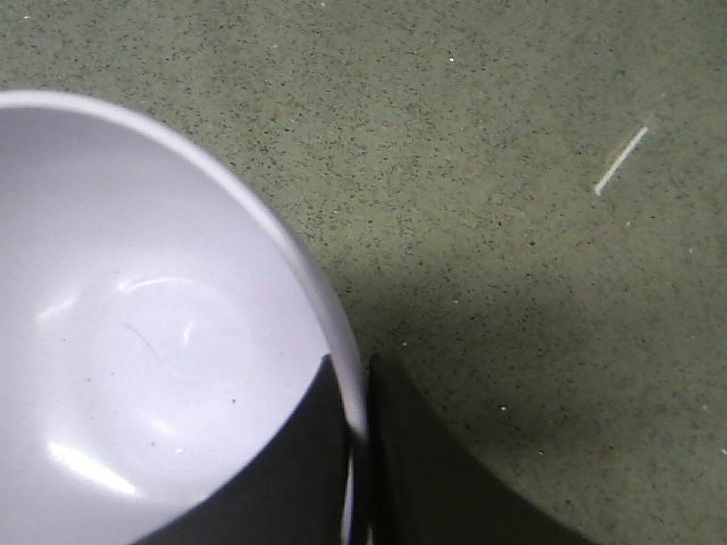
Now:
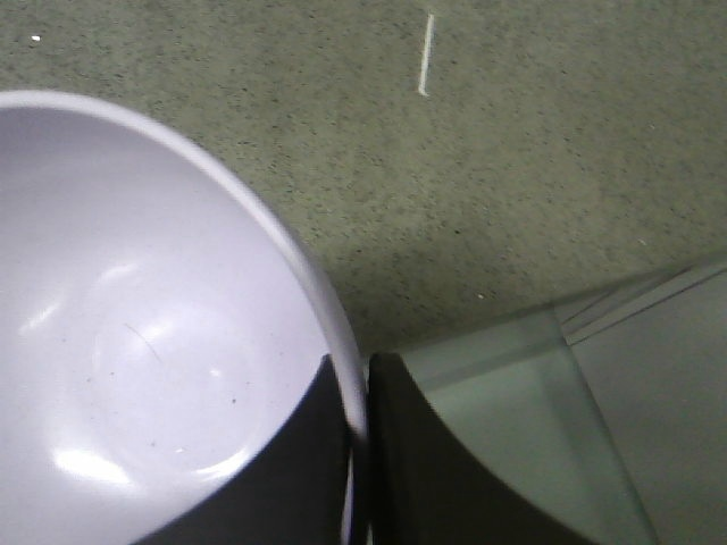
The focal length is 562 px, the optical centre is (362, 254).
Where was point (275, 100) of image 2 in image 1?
[557, 246]
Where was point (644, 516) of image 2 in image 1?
out of view
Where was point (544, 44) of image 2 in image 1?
out of view
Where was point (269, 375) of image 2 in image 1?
moved
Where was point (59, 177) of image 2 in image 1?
moved
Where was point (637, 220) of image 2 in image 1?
out of view
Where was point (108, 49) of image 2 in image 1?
[388, 148]
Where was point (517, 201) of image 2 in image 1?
out of view
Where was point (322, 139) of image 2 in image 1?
[604, 304]
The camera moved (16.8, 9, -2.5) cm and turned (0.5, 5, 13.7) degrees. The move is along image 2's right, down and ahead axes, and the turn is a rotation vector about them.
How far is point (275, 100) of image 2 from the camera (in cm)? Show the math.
Match in image 1: (557, 246)
Lens distortion: small
Without the rotation = (557, 246) rotated by (-0.5, -5, -13.7) degrees = (497, 212)
Shift in x = 497 − 275 = 222 px
Pixels from centre = 497 − 362 = 135 px
Depth = (focal length × move right − pixels from centre × move ahead) ÷ shift = (562 × 16.8 − 135 × (-2.5)) ÷ 222 = (9441.6 − (-337.5)) ÷ 222 = 9779.1 ÷ 222 = 44.1 cm
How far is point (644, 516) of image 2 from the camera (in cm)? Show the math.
Match in image 1: out of view, so can't triangulate
Depth by eye ≈ 103.4 cm
